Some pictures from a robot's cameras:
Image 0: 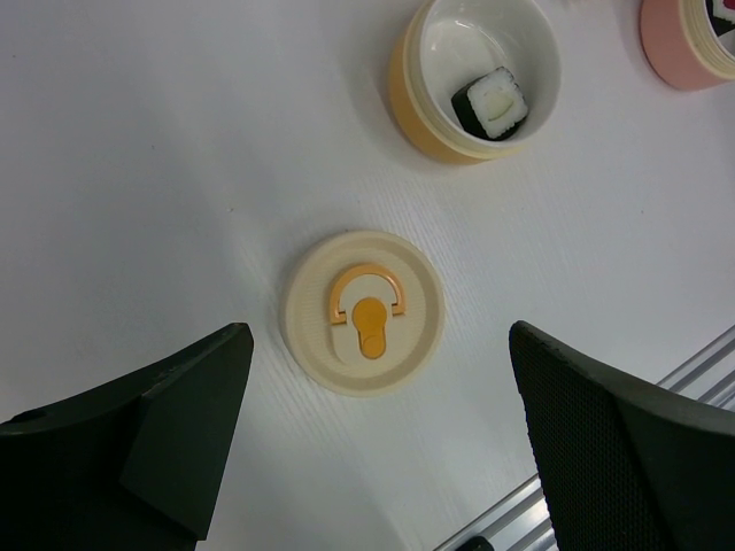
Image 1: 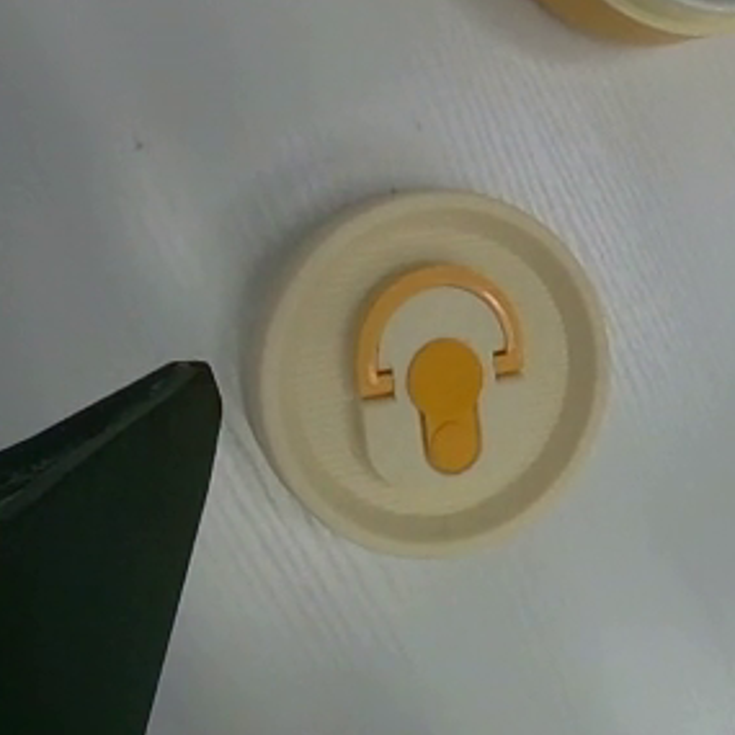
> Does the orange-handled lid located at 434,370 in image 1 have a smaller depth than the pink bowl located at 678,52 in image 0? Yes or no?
Yes.
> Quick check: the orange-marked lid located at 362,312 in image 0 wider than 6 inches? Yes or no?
No.
